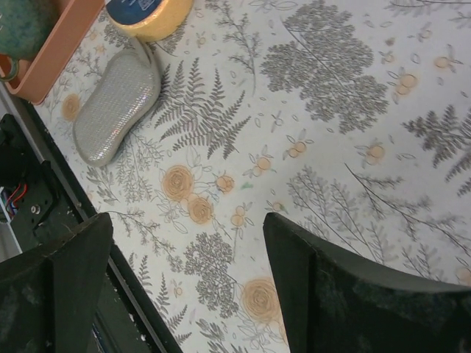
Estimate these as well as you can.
If this image were displayed mirrored, would the part of the pink tray at (x=31, y=84) show up on the right or left half?

right

In a per-half count of items, which half's total, right or left, does the green mug at (x=11, y=23) add to?

left

